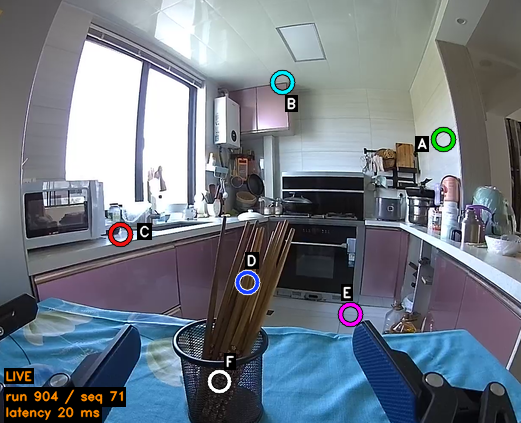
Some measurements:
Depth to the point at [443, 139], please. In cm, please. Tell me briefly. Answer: Maybe 159 cm.
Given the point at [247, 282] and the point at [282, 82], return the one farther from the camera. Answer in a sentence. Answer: The point at [282, 82] is the farther one.
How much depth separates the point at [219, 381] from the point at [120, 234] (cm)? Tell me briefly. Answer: By about 95 cm.
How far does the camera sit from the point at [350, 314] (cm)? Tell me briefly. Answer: Roughly 199 cm.
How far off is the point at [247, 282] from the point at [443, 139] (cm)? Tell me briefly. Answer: Around 205 cm, point to point.
